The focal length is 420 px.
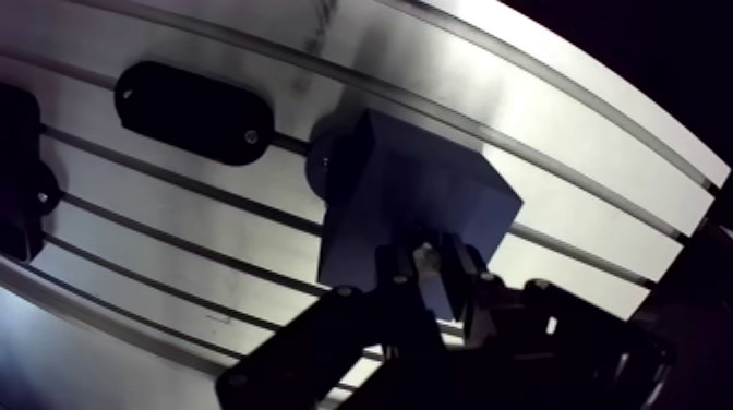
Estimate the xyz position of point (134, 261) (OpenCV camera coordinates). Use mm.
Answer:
(-167, 40, 292)

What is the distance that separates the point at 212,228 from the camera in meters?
0.275

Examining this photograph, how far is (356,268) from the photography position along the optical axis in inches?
7.64

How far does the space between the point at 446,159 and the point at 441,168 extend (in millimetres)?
19

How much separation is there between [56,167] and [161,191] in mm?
95

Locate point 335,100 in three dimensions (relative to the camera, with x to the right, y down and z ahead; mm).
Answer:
(-8, -61, 231)

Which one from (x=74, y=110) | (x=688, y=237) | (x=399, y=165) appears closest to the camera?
(x=399, y=165)

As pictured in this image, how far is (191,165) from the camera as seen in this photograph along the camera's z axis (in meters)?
0.252

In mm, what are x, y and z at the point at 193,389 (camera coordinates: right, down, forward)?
(-149, 172, 352)

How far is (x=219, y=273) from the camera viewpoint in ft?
0.964

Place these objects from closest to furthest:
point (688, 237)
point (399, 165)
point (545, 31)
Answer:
point (399, 165), point (545, 31), point (688, 237)

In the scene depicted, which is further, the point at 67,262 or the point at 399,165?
the point at 67,262

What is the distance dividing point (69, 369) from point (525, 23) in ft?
1.686

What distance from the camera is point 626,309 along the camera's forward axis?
30.4 cm

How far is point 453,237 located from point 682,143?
21.4cm

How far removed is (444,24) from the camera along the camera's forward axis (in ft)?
0.698

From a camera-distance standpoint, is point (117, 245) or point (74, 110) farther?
point (117, 245)

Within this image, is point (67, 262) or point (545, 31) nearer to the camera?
point (545, 31)

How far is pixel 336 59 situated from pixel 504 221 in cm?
12.3

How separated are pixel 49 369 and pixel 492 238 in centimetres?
47.5

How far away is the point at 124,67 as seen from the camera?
0.221m

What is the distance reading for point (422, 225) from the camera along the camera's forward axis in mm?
184

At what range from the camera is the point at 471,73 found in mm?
220
